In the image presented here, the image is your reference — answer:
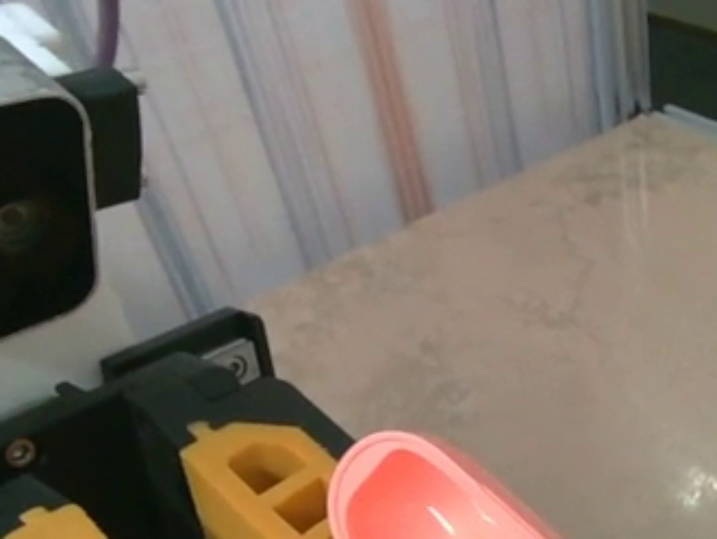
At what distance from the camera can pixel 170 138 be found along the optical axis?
713 millimetres

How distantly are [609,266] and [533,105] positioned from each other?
26.5 cm

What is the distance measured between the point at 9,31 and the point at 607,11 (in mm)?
753

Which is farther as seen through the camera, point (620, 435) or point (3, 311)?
point (620, 435)

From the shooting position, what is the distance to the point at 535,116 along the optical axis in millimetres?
849

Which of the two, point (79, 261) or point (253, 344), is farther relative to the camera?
point (253, 344)

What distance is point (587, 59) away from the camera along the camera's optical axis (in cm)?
84.6

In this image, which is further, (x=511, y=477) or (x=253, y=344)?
(x=511, y=477)

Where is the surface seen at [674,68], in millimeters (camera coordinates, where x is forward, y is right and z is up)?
(2879, 1085, 691)

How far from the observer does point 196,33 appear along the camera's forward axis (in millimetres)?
690

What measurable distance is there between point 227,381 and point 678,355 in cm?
43.6

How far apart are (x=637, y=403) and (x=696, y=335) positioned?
0.074 meters

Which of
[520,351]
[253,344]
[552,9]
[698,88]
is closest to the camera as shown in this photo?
[253,344]

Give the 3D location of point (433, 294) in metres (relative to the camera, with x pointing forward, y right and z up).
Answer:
(0.660, 0.059, -0.020)

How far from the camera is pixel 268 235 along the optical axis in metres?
0.781

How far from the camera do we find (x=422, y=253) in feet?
2.338

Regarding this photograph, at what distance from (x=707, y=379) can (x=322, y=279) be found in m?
0.329

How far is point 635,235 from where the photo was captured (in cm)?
65.7

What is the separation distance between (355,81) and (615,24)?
0.270 meters

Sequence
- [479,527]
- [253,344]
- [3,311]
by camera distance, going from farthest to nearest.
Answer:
[253,344], [3,311], [479,527]

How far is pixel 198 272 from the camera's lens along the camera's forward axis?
2.509ft

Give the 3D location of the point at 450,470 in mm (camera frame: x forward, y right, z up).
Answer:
(112, 12, -27)

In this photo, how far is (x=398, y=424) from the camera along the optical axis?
547mm
